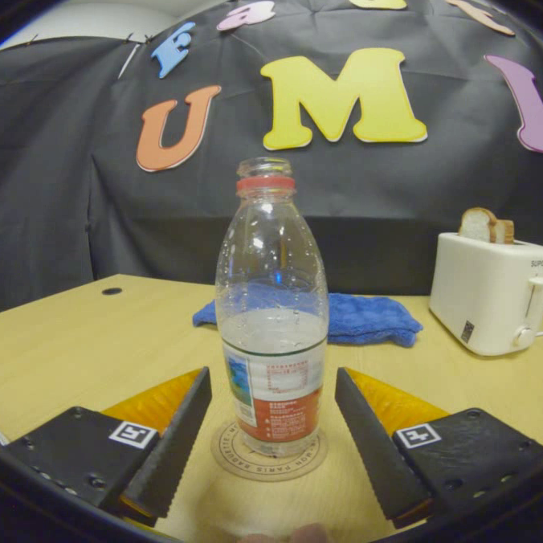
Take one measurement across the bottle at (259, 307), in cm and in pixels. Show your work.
True size ≈ 5.6 cm
Edge pixels: (215, 307), (328, 307)
Size in pixels = 328 - 215 = 113 px
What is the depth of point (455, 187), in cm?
37.9
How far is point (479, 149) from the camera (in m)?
0.331
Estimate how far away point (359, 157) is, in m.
0.448
